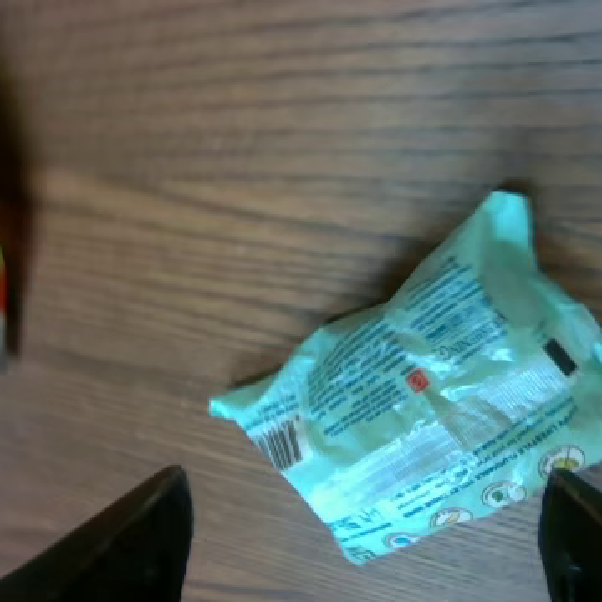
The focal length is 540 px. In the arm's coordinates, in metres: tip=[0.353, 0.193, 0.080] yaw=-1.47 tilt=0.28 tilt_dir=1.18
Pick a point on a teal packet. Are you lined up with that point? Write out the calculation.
Teal packet: at (465, 390)
Spot straight below the gripper: (414, 369)
Offset right in the image ≈ 0.014 m
Offset up in the image ≈ -0.004 m
Image right, in the arm's axes = (cos(yaw), sin(yaw)) = (cos(-1.47), sin(-1.47)) = (0.101, -0.995)
Image up, in the arm's axes = (-sin(yaw), cos(yaw)) = (0.995, 0.101)
Move = offset right × image right + offset up × image up = 0.014 × (0.101, -0.995) + (-0.004) × (0.995, 0.101) = (-0.003, -0.014) m
New position = tip + move = (0.353, 0.193) + (-0.003, -0.014) = (0.350, 0.179) m
Length of the move = √((-0.003)² + (-0.014)²) = 0.014 m
Lined up (within 0.02 m)? 0.014 < 0.02, so yes
